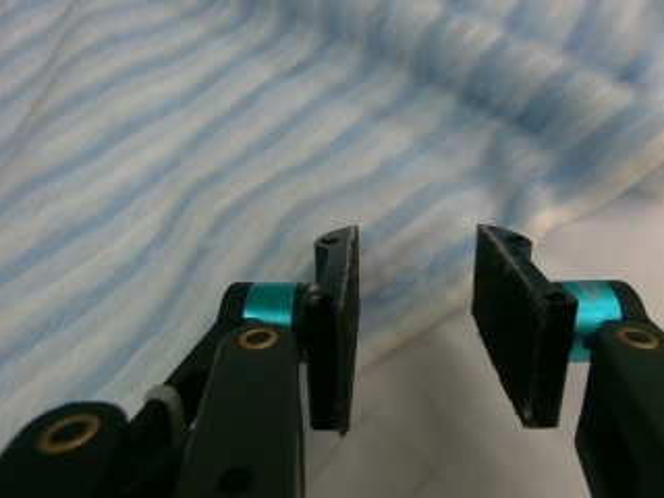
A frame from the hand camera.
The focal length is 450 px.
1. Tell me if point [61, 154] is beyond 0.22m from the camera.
no
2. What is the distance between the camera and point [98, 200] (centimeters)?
14.5cm or so.
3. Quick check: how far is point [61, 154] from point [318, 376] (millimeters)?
roughly 129mm
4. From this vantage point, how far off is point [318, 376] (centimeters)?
7.5cm.
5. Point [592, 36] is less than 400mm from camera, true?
yes
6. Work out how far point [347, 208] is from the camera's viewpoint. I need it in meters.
It's about 0.135m away.
